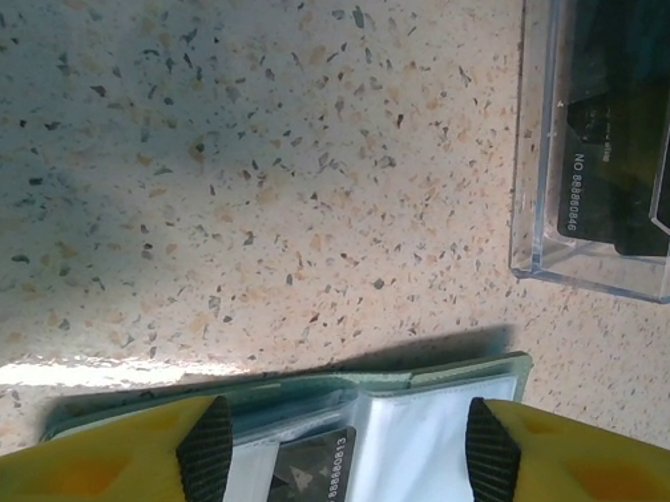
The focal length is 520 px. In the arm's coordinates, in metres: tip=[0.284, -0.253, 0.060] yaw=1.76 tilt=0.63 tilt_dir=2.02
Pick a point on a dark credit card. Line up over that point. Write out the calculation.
Dark credit card: at (307, 493)
Where the gripper would land: (236, 318)
Error right in the image ≈ 0.011 m
Error up in the image ≈ -0.052 m
Image right, in the arm's axes = (cos(yaw), sin(yaw)) = (cos(1.76), sin(1.76)) = (-0.188, 0.982)
Image up, in the arm's axes = (-sin(yaw), cos(yaw)) = (-0.982, -0.188)
Move = error right * image right + error up * image up = 0.011 * (-0.188, 0.982) + (-0.052) * (-0.982, -0.188) = (0.049, 0.021) m
New position = tip + move = (0.284, -0.253) + (0.049, 0.021) = (0.333, -0.232) m
Distance to move = sqrt(0.049^2 + 0.021^2) = 0.053 m
Lined up before moving (within 0.02 m)? 0.053 >= 0.02, so no
